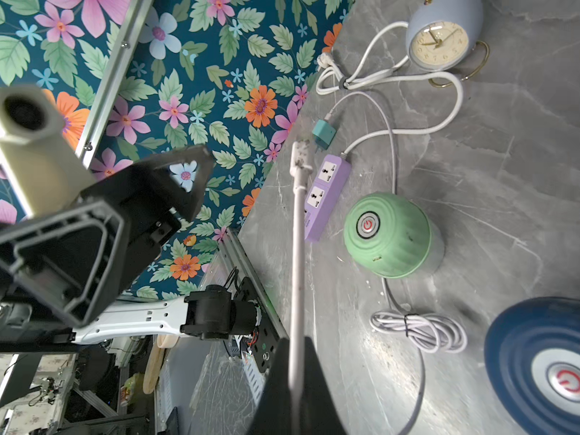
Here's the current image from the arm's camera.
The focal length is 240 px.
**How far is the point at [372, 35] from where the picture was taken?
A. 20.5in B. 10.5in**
A.

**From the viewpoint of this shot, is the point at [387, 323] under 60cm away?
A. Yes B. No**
A.

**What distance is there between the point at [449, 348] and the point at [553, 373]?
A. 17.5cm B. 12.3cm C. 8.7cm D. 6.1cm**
B.

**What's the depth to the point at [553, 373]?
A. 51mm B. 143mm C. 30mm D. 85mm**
B.

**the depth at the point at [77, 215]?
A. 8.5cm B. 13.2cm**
B.

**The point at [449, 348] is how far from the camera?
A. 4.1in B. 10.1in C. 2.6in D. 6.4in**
B.

